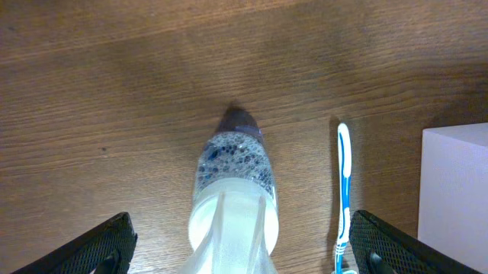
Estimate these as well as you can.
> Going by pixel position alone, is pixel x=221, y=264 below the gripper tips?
yes
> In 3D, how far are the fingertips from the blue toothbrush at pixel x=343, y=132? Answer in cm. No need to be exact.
15 cm
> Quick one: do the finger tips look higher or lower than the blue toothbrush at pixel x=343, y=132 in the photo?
lower
